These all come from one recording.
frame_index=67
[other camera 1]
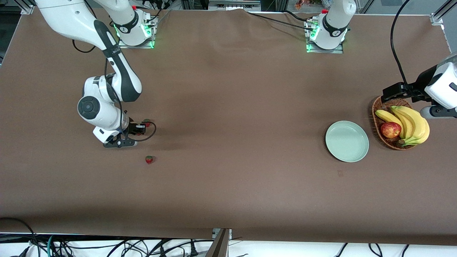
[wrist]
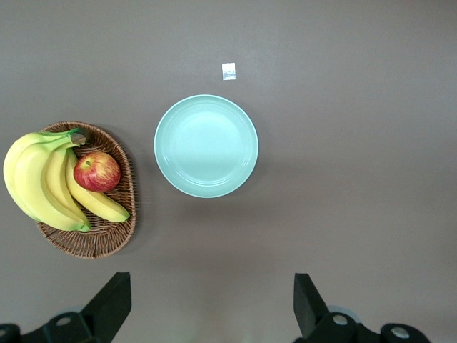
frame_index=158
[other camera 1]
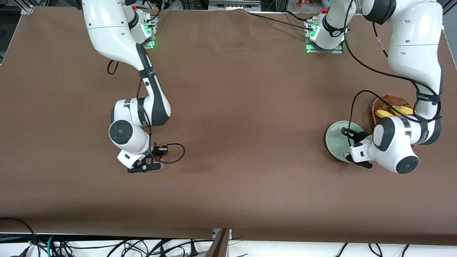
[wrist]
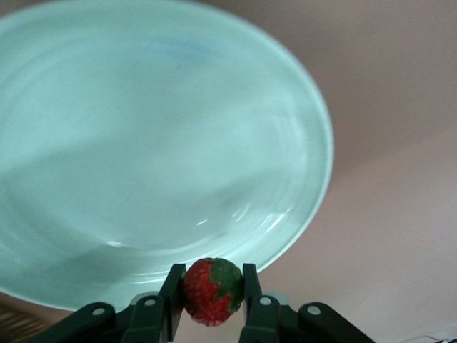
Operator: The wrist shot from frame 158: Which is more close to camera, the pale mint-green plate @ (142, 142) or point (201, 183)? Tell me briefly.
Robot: It's the pale mint-green plate @ (142, 142).
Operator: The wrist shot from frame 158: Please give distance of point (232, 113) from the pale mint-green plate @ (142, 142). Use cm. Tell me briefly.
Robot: ~5 centimetres
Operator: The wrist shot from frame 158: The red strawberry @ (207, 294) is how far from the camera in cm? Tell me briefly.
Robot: Looks like 13 centimetres.
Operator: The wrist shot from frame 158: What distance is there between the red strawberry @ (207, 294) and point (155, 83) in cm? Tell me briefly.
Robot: I get 10 centimetres.
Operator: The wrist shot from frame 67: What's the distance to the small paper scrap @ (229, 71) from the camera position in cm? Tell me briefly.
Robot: Close to 52 centimetres.
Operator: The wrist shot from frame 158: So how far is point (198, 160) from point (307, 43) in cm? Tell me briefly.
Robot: About 8 centimetres, straight-line.
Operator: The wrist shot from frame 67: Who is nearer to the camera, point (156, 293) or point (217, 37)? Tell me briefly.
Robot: It's point (217, 37).
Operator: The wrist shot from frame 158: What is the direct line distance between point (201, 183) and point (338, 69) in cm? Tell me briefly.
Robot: 10 centimetres or so.
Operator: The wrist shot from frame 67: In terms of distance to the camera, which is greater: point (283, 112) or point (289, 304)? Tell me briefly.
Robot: Looks like point (289, 304).
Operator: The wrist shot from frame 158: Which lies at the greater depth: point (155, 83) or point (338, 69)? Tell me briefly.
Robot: The farther one is point (338, 69).
